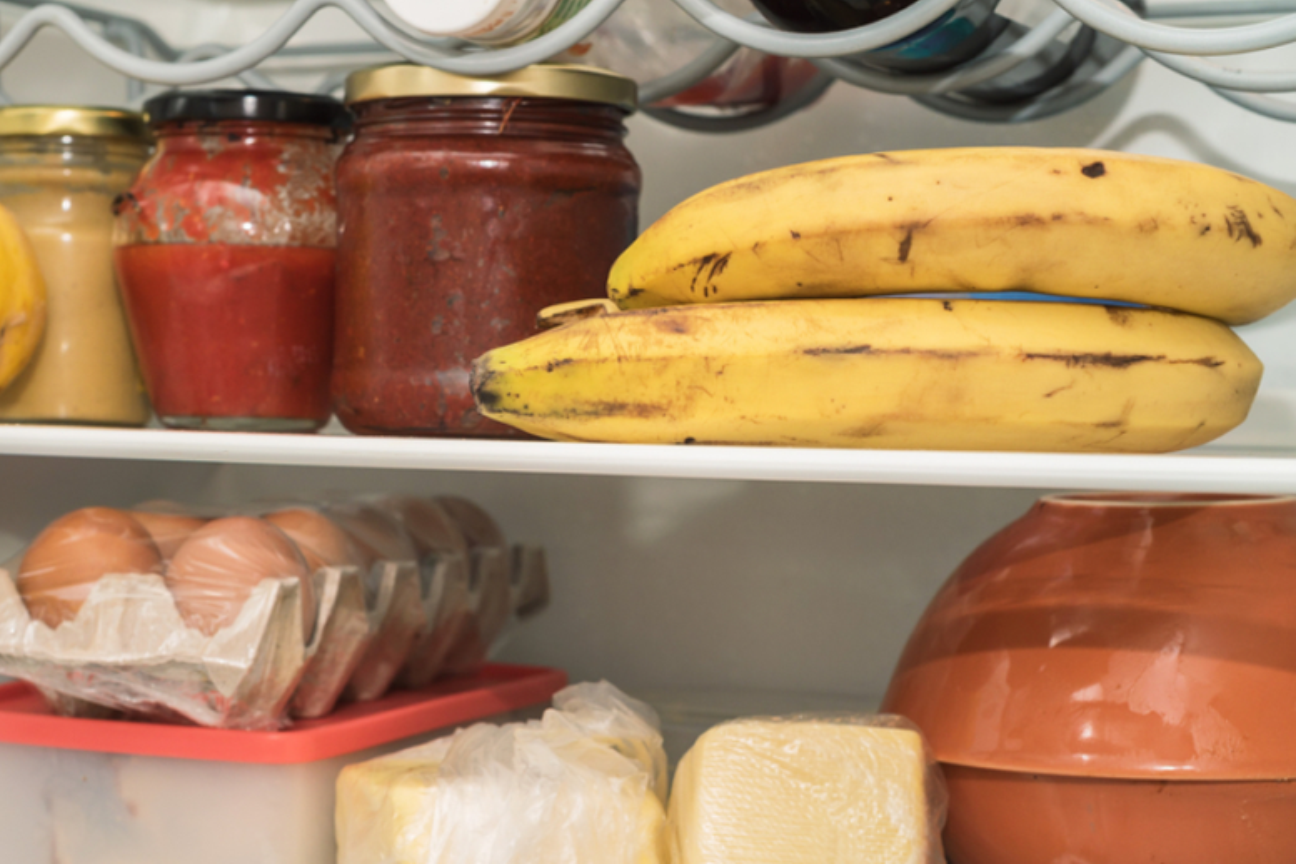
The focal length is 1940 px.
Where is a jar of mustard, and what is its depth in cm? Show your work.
Position in the image: (70, 256)
Edges: (57, 105), (80, 424)
Size in pixels = sqrt((80 - 57)**2 + (424 - 105)**2) = 320 px
Actual size ~ 10.8 cm
Depth = focal length * actual size / size in pixels = 1940 * 10.8 / 320 = 65.5 cm
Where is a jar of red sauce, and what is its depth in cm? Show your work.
Position in the image: (469, 231)
Edges: (354, 432), (562, 65)
Size in pixels = sqrt((562 - 354)**2 + (432 - 65)**2) = 422 px
Actual size ~ 12.3 cm
Depth = focal length * actual size / size in pixels = 1940 * 12.3 / 422 = 56.5 cm
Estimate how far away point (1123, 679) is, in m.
0.496
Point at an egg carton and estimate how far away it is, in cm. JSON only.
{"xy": [257, 639], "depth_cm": 55.3}
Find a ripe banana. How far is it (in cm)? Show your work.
Position in the image: (881, 374)
Edges: (471, 381), (1256, 381)
Size in pixels = 1256 - 471 = 785 px
Actual size ~ 19.4 cm
Depth = focal length * actual size / size in pixels = 1940 * 19.4 / 785 = 47.9 cm
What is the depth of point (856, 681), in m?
0.681
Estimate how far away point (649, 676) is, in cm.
71.9
